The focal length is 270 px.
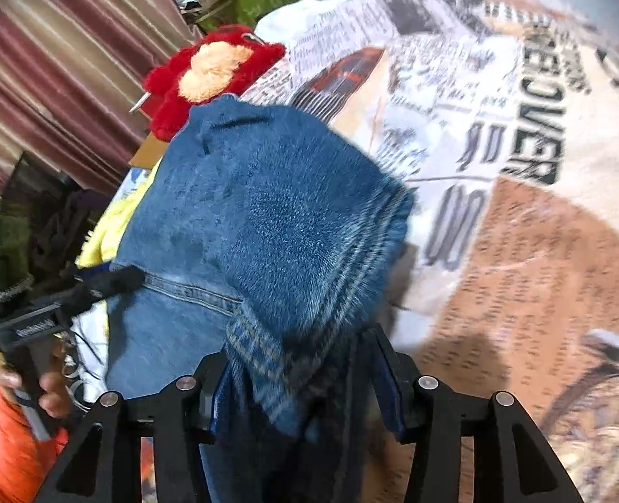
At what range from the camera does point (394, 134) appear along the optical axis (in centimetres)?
22.4

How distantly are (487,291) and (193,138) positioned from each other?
23.7 centimetres

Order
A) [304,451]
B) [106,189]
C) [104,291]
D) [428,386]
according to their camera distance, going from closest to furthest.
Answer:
[428,386], [304,451], [104,291], [106,189]

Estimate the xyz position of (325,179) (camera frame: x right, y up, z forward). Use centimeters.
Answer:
(0.7, 3.3, 12.3)

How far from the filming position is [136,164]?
1.858 ft

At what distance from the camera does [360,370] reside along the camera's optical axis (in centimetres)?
10.2

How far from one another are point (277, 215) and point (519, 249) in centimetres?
14.0

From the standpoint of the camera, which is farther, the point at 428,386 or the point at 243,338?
the point at 243,338

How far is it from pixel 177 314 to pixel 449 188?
0.202 meters

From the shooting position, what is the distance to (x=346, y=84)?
0.848ft

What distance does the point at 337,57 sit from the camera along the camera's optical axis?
0.317 meters

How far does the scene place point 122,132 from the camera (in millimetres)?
1160

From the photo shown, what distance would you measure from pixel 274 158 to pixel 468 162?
14.0 centimetres

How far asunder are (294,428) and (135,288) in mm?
161

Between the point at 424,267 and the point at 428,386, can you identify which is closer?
the point at 428,386

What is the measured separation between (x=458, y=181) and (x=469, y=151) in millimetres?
31

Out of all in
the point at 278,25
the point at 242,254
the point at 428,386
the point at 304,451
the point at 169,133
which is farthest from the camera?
the point at 278,25

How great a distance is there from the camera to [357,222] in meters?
0.112

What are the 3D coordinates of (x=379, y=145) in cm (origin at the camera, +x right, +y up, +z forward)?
(6.4, 9.7, 23.2)

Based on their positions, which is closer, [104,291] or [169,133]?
[104,291]

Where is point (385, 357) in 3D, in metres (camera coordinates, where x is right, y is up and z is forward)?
(0.026, -0.036, 0.087)

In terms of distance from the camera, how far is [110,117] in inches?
41.92

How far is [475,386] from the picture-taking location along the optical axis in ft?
0.367
